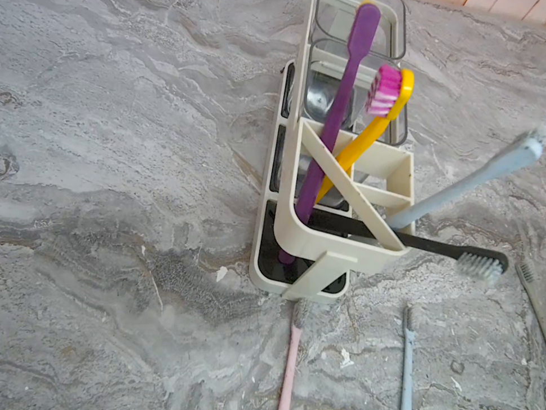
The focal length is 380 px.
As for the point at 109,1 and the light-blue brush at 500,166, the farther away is the point at 109,1.
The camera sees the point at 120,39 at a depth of 15 inches.
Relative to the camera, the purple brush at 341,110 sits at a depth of 9 inches.
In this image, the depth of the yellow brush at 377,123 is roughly 7 inches.
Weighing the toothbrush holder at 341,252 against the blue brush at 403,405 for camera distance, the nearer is the toothbrush holder.
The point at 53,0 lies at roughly 15 inches from the camera.
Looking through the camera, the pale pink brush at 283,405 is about 10 inches away.
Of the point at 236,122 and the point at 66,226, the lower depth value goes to the point at 66,226.
